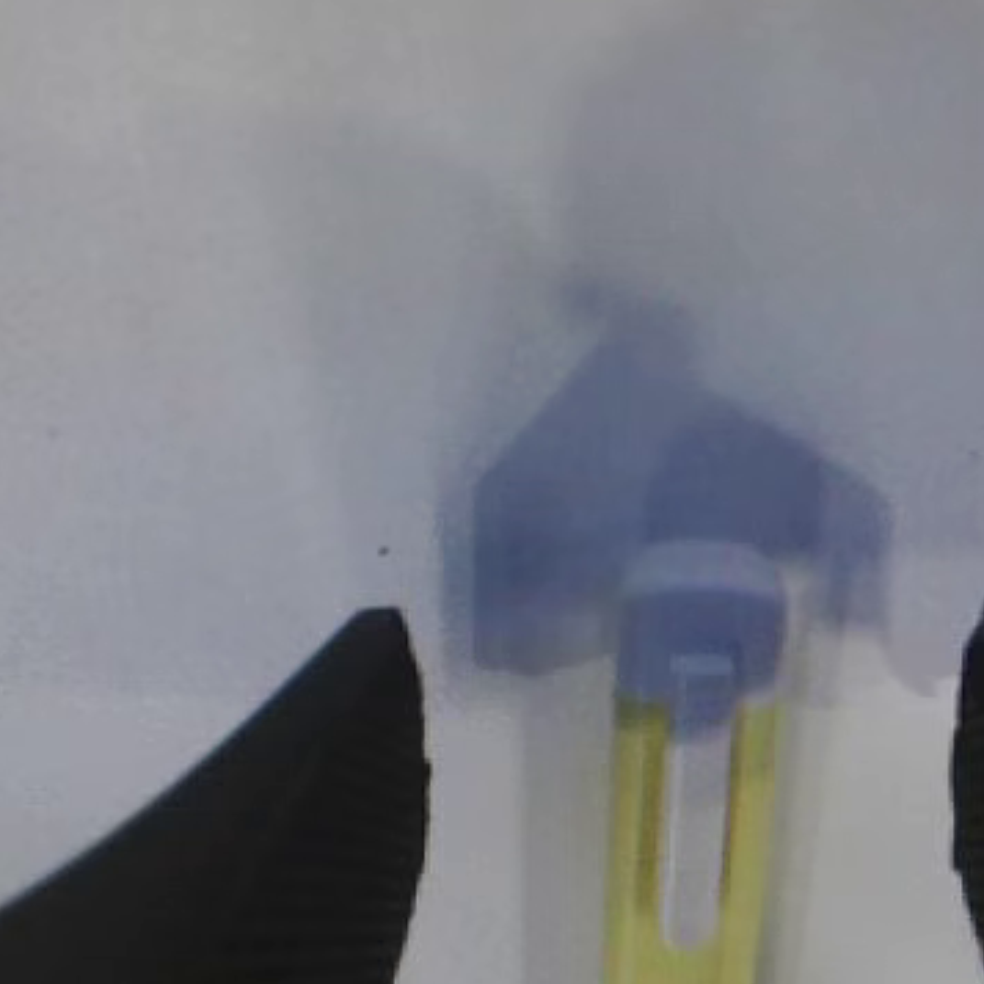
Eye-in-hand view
[request] Find: distance between gripper tips and the yellow knife at (704, 880). [cm]
[reply] 2.3 cm
